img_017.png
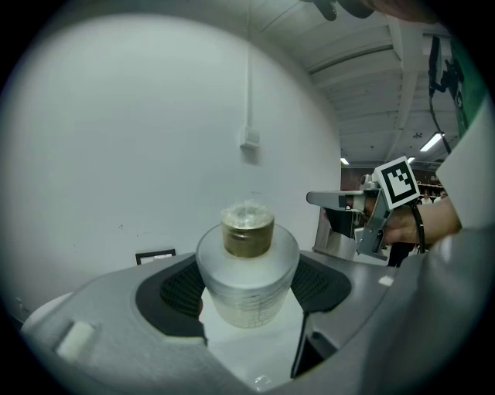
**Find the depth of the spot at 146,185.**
0.319 m

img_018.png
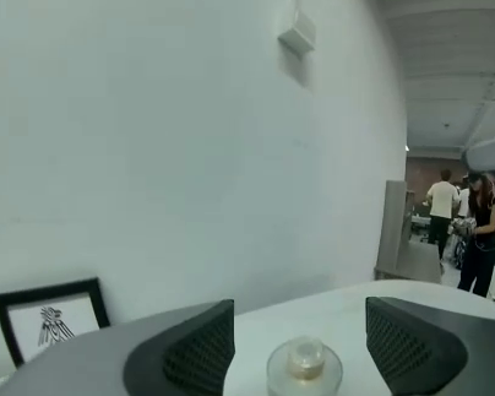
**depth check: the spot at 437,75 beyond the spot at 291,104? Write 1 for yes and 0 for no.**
1

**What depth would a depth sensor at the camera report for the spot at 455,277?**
1.477 m

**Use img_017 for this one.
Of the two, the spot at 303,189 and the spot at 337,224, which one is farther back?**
the spot at 303,189

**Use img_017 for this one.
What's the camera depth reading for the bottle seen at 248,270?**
0.058 m

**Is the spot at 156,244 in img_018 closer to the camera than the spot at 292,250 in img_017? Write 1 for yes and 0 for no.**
0

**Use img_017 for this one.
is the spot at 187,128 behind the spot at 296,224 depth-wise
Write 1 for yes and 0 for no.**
0

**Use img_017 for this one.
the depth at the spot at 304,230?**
0.983 m

